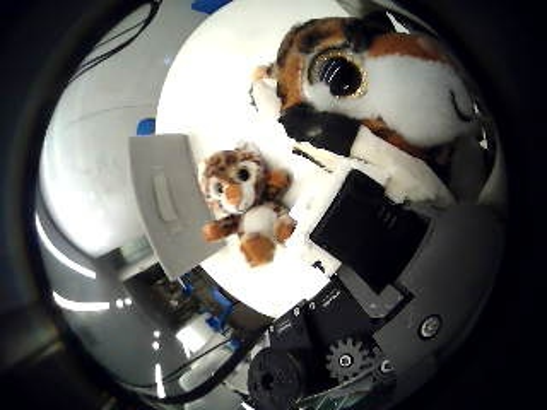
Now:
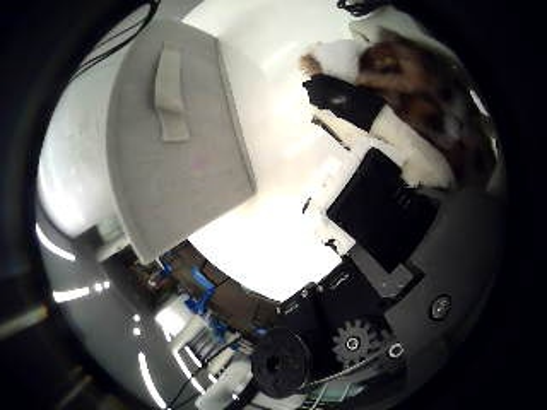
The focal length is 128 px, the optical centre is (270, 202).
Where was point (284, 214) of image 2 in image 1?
[241, 257]
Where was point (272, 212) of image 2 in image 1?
[236, 255]
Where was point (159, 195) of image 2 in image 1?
[176, 257]
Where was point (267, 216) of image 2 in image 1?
[235, 257]
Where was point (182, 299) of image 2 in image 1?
[203, 318]
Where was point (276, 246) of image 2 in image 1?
[244, 274]
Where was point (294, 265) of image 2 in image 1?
[256, 287]
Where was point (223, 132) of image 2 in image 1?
[201, 218]
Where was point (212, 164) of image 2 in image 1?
[197, 238]
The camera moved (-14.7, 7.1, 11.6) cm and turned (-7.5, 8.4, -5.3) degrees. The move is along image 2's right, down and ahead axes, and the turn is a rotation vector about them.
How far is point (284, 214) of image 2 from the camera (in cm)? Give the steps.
Same point in image 1: (241, 257)
Lens distortion: small
With the camera's turn undone = (241, 257) rotated by (7.5, -8.4, 5.3) degrees = (218, 236)
Disparity in x = 218 − 284 = -66 px
Pixels from centre = 218 − 270 = -52 px
Depth = (focal length × move right − pixels from centre × move ahead) / disparity = (128 × (-14.7) − (-52) × 11.6) / (-66) = (-1881.6 − (-603.2)) / (-66) = -1278.4 / (-66) = 19.4 cm
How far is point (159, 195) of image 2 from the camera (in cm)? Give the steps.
Same point in image 1: (176, 257)
Lens distortion: too large to triangulate
Depth ≈ 7.8 cm
